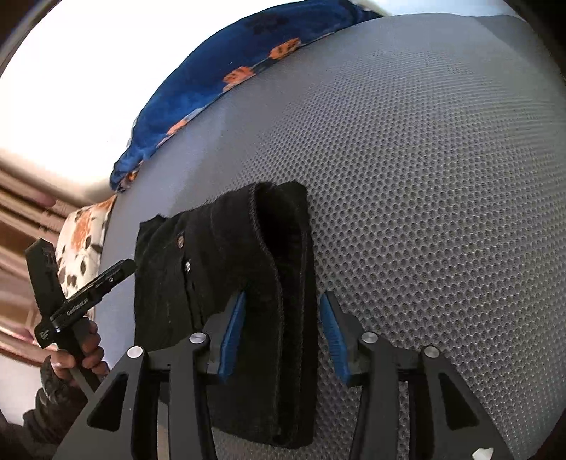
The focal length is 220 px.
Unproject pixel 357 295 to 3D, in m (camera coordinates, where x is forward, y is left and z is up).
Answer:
(0.129, -0.048, -0.035)

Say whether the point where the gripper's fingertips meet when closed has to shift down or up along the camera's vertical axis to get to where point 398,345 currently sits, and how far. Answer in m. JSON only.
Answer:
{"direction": "down", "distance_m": 0.025}

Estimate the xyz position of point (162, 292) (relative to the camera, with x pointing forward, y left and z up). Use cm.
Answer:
(18.9, 11.9, -5.2)

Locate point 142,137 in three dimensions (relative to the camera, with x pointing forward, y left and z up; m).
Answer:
(0.405, 0.338, 0.250)

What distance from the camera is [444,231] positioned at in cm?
10.7

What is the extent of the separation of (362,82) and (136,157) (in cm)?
57.3

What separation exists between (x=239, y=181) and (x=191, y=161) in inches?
5.92

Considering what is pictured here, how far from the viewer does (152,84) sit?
1.184ft

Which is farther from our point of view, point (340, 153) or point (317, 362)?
point (340, 153)

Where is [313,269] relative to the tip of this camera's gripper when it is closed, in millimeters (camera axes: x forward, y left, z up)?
(13, -20, 17)

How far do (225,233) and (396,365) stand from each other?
11.4cm

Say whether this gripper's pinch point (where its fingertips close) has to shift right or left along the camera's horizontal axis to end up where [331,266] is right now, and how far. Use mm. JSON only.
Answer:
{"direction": "right", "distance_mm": 32}

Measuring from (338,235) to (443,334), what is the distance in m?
0.10

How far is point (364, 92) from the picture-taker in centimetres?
17.3

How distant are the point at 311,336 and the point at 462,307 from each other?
95mm

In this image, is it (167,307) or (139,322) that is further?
(139,322)

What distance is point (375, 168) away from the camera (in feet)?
0.48

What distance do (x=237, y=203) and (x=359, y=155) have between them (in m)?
0.10

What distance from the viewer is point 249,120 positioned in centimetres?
26.1

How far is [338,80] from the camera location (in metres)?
0.20

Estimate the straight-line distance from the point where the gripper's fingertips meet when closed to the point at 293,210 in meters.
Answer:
0.06

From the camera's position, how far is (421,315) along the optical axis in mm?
103

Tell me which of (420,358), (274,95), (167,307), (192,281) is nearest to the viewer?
(420,358)

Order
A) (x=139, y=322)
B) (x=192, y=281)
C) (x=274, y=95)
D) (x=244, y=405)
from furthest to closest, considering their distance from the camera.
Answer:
(x=274, y=95)
(x=139, y=322)
(x=192, y=281)
(x=244, y=405)

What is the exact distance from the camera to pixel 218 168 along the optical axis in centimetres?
26.2

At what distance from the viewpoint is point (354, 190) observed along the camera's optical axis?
0.15 metres

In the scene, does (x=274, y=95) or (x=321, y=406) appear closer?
(x=321, y=406)
